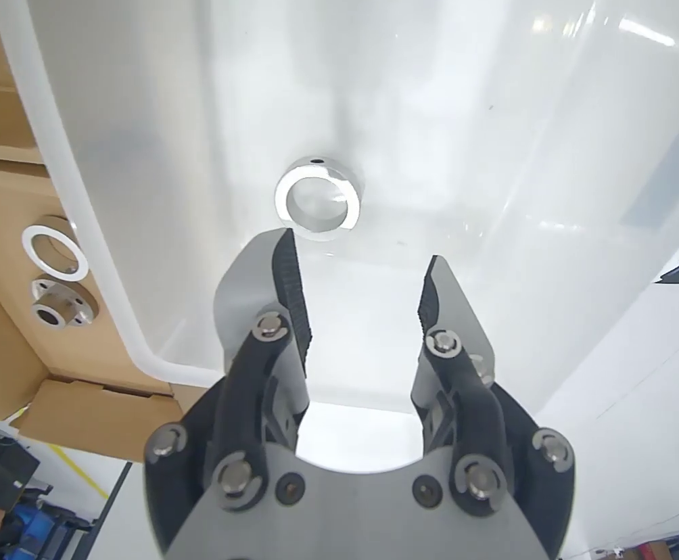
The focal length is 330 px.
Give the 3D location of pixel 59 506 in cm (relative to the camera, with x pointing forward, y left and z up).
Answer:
(387.4, 339.3, -275.0)

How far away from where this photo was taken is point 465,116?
15.9 cm

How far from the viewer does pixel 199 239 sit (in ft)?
0.752

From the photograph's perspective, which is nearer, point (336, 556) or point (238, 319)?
point (336, 556)

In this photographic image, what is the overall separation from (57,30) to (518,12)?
0.570ft

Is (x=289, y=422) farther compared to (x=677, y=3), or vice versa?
(x=677, y=3)

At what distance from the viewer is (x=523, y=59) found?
0.459 ft

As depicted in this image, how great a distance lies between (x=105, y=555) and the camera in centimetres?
62.1

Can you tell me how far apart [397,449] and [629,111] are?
407mm

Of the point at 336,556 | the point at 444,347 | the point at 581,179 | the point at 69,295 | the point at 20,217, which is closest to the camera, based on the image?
the point at 336,556

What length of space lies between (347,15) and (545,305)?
164mm

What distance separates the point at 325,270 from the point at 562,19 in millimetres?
190

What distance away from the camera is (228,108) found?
170mm

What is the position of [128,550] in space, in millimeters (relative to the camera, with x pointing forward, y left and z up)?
(630, 413, -530)

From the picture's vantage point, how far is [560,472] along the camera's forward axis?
0.067 metres

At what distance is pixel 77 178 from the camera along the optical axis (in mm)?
104

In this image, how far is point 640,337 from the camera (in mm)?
1224

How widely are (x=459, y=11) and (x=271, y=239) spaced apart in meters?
0.131

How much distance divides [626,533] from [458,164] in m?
4.549

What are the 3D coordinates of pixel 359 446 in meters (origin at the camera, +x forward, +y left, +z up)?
(0.416, -0.025, -0.211)

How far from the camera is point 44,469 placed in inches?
115.18

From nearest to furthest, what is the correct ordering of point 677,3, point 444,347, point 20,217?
1. point 444,347
2. point 677,3
3. point 20,217

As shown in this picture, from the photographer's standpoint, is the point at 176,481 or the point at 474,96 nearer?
the point at 176,481
